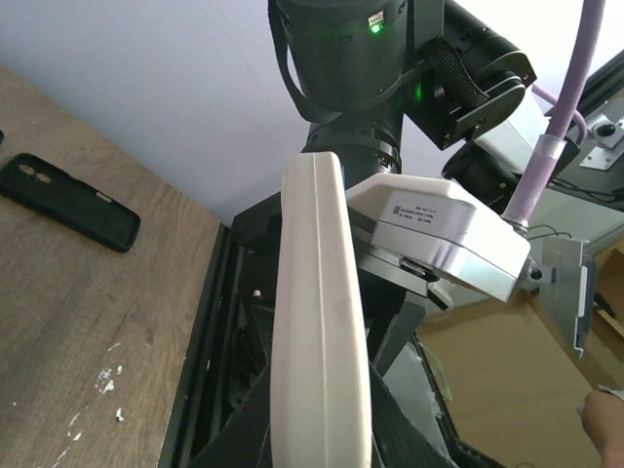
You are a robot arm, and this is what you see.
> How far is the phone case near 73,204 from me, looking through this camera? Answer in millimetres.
Approximately 445 mm.
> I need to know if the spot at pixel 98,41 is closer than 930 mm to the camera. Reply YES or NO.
YES.
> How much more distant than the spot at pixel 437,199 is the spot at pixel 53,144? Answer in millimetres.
Approximately 374 mm.
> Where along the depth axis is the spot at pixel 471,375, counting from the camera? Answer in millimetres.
Approximately 3202 mm.
